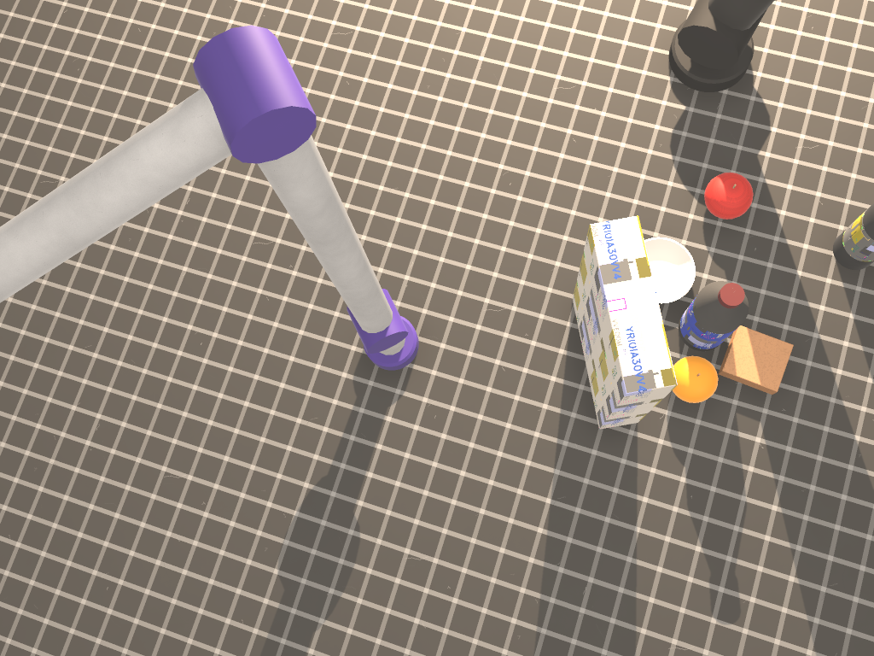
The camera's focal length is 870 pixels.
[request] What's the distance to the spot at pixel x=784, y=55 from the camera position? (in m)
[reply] 1.36
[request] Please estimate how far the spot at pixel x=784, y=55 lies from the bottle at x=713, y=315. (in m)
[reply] 0.50
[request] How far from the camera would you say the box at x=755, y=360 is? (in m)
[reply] 1.22
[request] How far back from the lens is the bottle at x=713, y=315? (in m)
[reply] 1.12
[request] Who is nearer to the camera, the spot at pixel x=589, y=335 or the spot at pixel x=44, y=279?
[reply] spot at pixel x=589, y=335
